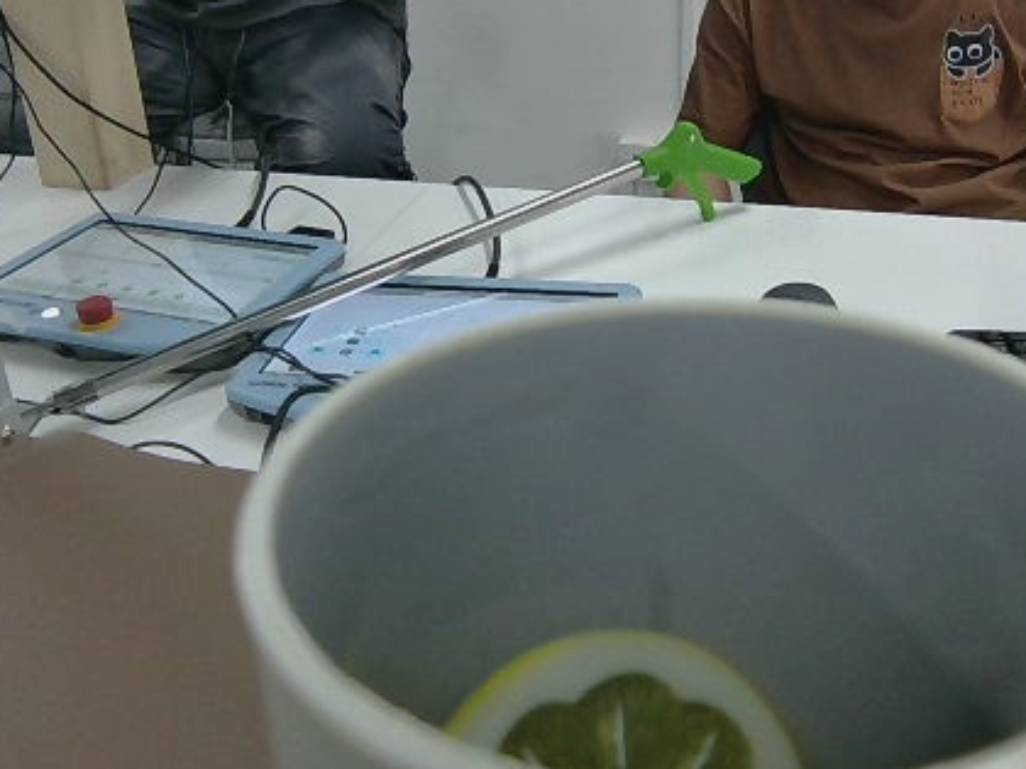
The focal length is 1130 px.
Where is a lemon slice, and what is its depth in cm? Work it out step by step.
Position in the image: (624, 706)
Endpoints: (481, 684), (781, 727)
Size in the image = √((781 − 481)² + (727 − 684)²) = 303 px
Actual size ≈ 4.6 cm
Depth = focal length × actual size / size in the image = 1130 × 4.6 / 303 = 17.2 cm
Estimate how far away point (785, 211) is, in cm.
121.7
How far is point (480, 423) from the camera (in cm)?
16.4
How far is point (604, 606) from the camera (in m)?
0.175
